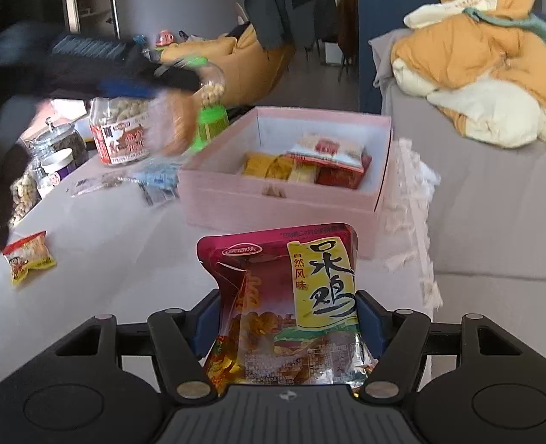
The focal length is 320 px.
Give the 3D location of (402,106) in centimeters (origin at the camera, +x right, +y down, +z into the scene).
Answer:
(40.4, -36.1, 89.9)

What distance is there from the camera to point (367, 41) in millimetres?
1338

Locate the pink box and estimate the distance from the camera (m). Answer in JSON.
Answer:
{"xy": [284, 205], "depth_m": 0.284}

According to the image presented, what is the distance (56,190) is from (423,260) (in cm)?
55.6

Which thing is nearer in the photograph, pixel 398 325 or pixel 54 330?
pixel 398 325

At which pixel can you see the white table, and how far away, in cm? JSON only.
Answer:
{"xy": [112, 257], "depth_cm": 31.7}

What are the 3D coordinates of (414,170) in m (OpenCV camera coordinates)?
(0.217, -0.080, 0.455)

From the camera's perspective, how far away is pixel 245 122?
429 mm

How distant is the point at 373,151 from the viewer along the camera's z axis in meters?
0.41

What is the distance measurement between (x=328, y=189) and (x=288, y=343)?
0.17 meters

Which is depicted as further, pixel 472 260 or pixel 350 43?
pixel 350 43

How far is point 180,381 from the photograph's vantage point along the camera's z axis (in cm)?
5.9

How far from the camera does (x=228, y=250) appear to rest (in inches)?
5.57

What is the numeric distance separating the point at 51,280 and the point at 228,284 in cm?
28.2

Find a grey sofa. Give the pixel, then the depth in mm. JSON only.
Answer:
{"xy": [519, 205], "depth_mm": 439}

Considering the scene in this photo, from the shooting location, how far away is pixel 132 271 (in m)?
0.30

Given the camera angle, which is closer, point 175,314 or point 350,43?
point 175,314

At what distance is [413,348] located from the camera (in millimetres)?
69

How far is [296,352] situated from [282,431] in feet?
0.22

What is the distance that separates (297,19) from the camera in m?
1.24
